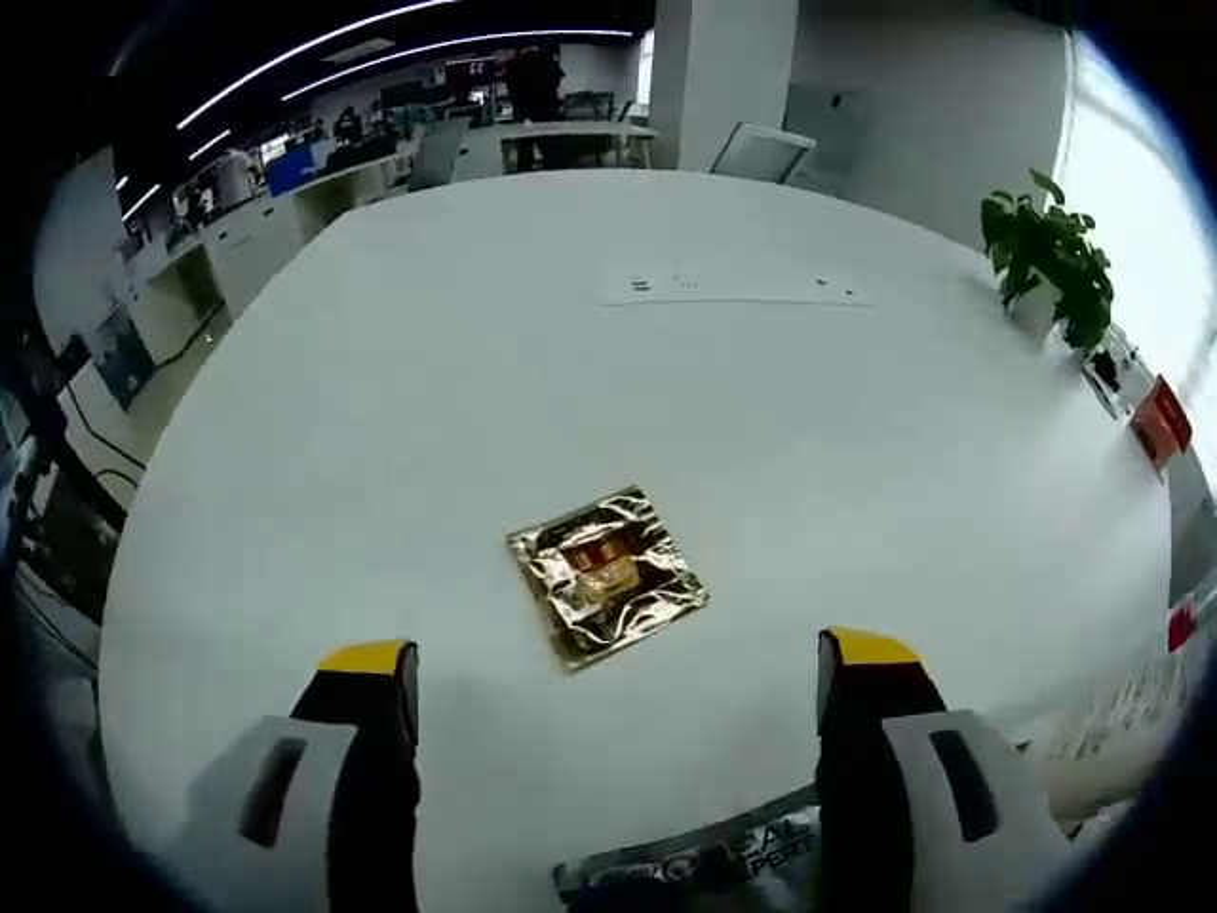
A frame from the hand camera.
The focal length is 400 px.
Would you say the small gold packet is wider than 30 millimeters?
yes
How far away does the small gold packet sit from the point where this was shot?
158 millimeters
